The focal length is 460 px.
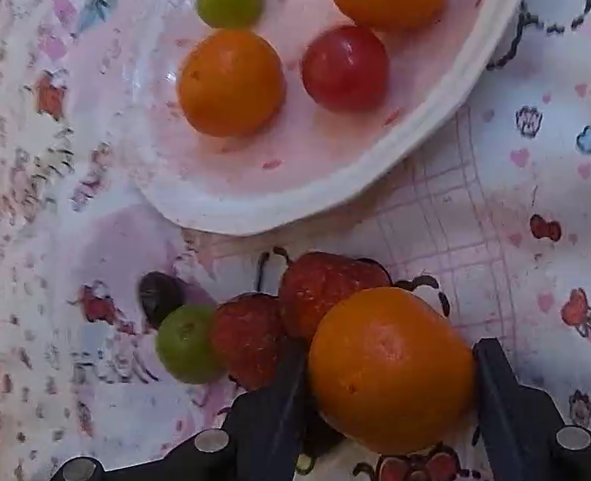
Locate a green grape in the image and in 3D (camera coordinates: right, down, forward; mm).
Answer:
(184, 340), at (-44, 38, 174)

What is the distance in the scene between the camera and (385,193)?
14.6 cm

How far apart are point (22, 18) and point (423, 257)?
1.385 feet

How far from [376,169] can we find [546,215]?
0.048 m

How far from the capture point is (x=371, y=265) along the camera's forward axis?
149 millimetres

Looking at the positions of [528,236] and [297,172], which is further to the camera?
[297,172]

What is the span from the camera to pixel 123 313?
8.89 inches

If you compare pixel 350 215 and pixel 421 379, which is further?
pixel 350 215

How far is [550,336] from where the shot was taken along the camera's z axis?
106mm

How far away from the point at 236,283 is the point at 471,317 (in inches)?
3.84

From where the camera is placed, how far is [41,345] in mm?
276

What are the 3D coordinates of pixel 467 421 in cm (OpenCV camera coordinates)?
(4.6, 5.0, 11.5)

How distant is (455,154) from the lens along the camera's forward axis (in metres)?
0.127

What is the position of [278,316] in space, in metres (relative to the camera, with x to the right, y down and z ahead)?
(-0.006, 0.025, 0.156)

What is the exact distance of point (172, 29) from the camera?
0.739ft

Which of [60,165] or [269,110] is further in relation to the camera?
[60,165]

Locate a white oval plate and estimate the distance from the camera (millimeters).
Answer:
[486, 34], 111 millimeters

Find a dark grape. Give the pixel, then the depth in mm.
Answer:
(162, 295), 195 mm

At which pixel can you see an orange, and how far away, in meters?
[388, 371], 0.098 meters

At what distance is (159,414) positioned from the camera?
7.94 inches

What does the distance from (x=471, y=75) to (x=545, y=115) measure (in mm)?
23
